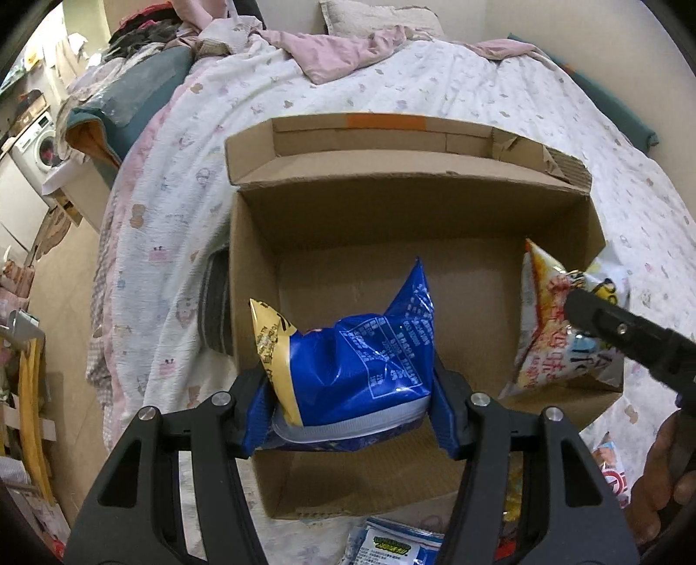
Which is farther away in this picture, the spot at [391, 474] or the blue bag located at [360, 360]?

the spot at [391, 474]

Which is closer: the spot at [216, 82], the spot at [316, 300]?

the spot at [316, 300]

distance camera the spot at [512, 296]
Round it.

23 cm

If I'm looking through this camera, how far away is the spot at [567, 230]? Round it.

19 cm

Estimate how far from the lens the spot at [561, 150] is. Round it.

35 cm

depth from camera for the spot at [366, 171]
Round it.

14 cm

